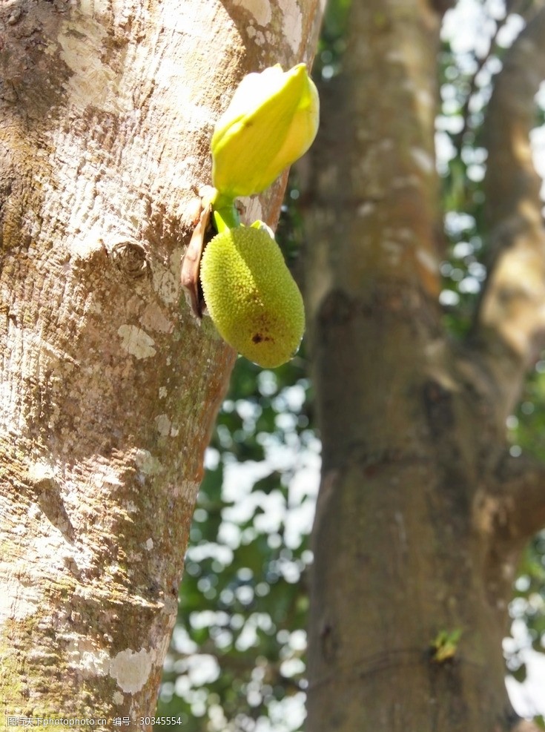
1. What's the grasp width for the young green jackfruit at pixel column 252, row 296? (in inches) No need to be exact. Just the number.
2
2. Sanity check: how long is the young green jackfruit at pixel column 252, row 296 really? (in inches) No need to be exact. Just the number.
3
